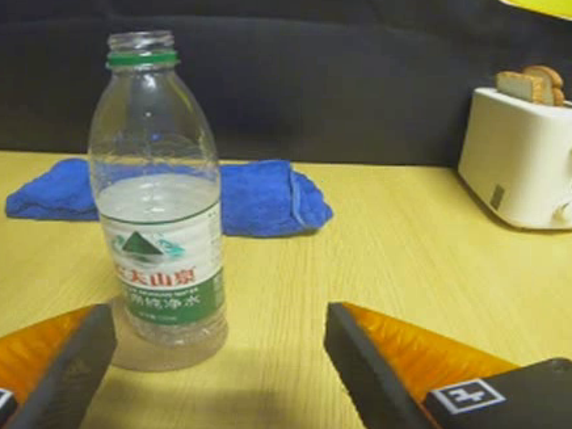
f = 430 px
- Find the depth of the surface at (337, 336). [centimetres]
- I'd say 14.7 cm.
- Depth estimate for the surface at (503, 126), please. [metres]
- It's about 0.427 m away.
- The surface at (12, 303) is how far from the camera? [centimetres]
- I'd estimate 26.4 cm.
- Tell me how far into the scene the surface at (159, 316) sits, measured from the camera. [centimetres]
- Somewhere near 22.5 cm.
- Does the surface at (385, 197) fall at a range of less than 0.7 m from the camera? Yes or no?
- yes
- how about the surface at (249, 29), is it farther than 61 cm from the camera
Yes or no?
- no
